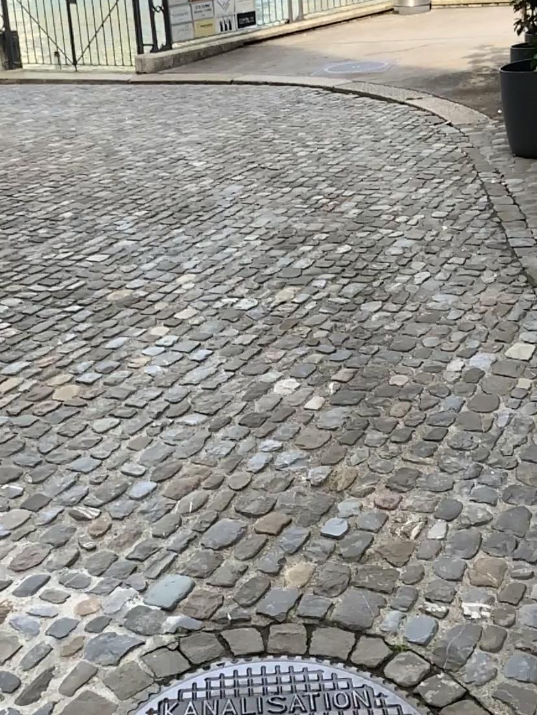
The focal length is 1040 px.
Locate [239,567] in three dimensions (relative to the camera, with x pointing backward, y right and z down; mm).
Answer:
(-2598, -74, 530)

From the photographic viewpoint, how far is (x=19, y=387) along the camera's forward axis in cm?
370

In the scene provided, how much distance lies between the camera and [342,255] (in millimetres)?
4954

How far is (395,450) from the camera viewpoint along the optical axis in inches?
124

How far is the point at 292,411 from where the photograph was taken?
11.2 ft

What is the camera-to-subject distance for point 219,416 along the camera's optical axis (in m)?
3.41

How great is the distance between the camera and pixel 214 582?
2543mm

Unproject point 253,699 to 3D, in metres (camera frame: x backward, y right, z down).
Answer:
(-2.15, -0.03, 0.71)

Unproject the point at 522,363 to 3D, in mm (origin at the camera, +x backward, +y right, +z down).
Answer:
(-3718, 902, 20)

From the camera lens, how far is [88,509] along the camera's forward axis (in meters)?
2.88

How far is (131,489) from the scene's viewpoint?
9.76 feet

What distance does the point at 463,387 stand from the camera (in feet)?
11.6
